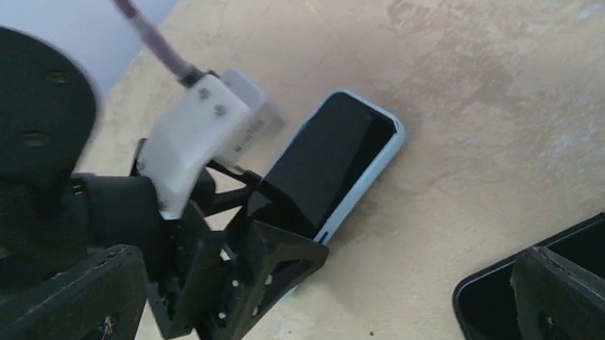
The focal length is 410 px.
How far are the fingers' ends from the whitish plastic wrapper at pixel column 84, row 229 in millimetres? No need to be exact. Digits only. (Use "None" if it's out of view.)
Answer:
None
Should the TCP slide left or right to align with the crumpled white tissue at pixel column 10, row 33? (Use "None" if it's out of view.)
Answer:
None
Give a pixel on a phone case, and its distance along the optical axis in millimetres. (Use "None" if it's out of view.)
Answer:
column 380, row 154, 273 mm
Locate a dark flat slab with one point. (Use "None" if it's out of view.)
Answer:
column 493, row 312
